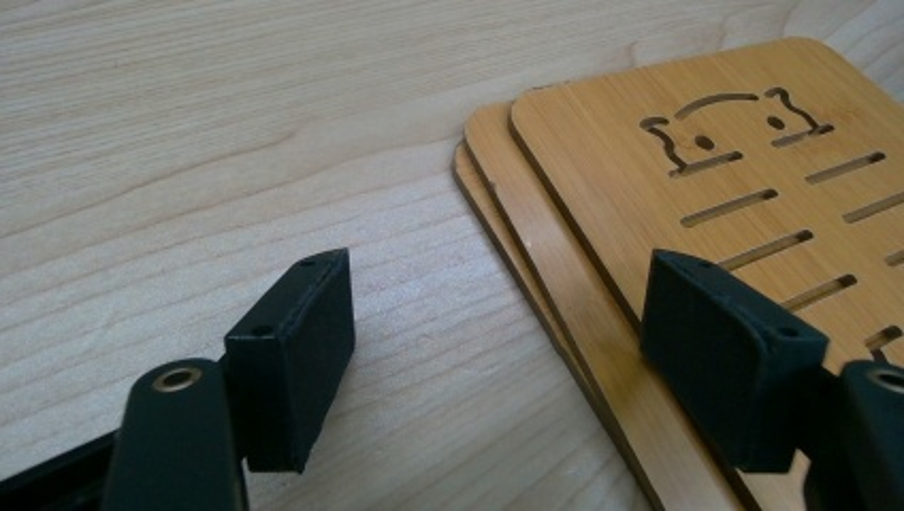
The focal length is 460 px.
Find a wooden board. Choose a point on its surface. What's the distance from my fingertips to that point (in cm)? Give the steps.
Where the fingertips would meet: at (491, 286), depth ~ 11.4 cm
Wooden board: at (683, 482), depth ~ 9.8 cm
Forward = object depth - fingertip depth = 9.8 - 11.4 = -1.6 cm
Right of the fingertips ~ 3.9 cm
Down from the fingertips ~ 4.1 cm
Distance = sqrt(forward**2 + right**2 + down**2) = sqrt((-1.6)**2 + 3.9**2 + 4.1**2) = 5.9 cm
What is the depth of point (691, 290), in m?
0.08
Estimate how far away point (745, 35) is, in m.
0.20
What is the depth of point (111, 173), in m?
0.12
